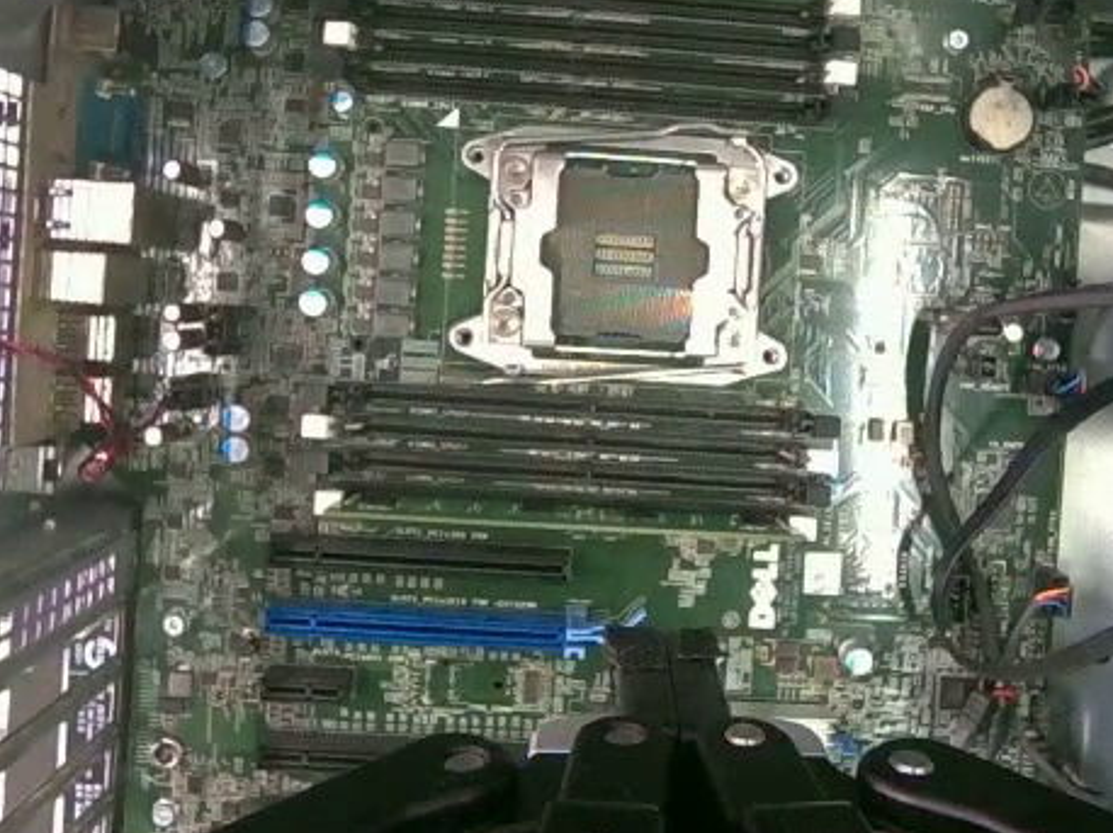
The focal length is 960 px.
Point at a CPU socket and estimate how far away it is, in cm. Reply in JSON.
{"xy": [623, 236], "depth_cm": 29.4}
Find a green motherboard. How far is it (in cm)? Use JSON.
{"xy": [567, 265], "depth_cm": 29.3}
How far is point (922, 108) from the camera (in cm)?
30.0
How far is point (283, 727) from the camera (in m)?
0.293
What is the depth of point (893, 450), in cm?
29.8
